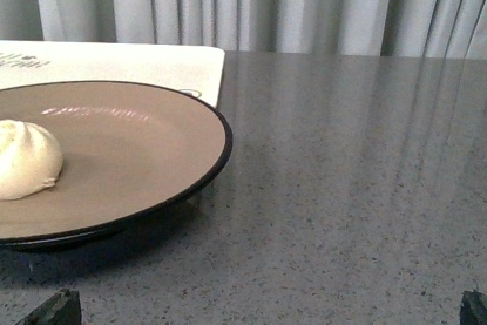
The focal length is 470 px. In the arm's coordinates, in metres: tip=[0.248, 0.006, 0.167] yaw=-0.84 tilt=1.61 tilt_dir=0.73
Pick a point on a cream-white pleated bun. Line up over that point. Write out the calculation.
Cream-white pleated bun: at (9, 160)
Where the gripper would land: below the picture
Error right in the picture: about -0.128 m
Error up in the picture: about 0.163 m
Picture right, in the arm's axes = (cos(yaw), sin(yaw)) = (cos(-0.84), sin(-0.84)) = (0.667, -0.745)
Picture up, in the arm's axes = (-sin(yaw), cos(yaw)) = (0.745, 0.667)
Move = error right * picture right + error up * picture up = -0.128 * (0.667, -0.745) + 0.163 * (0.745, 0.667) = (0.036, 0.204) m
New position = tip + move = (0.248, 0.006) + (0.036, 0.204) = (0.284, 0.210) m
Length of the move = sqrt(0.036^2 + 0.204^2) = 0.207 m
Lined up already (within 0.02 m)? 0.207 >= 0.02, so no
